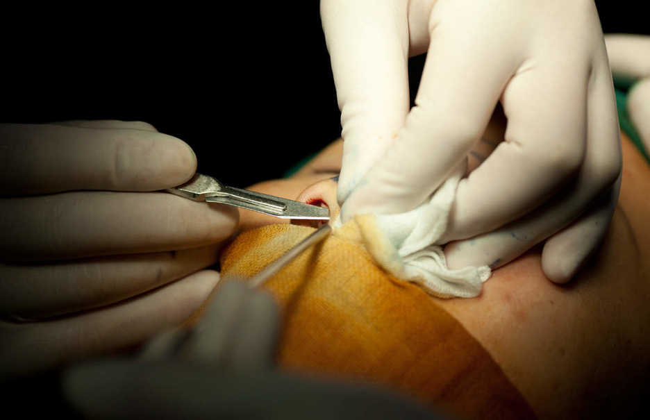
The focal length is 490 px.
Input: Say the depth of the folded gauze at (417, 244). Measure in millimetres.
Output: 148 millimetres
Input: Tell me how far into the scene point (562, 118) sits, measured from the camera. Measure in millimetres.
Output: 144 millimetres
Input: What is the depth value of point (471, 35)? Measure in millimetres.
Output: 143 millimetres
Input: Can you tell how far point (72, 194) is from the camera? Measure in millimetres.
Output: 165 millimetres
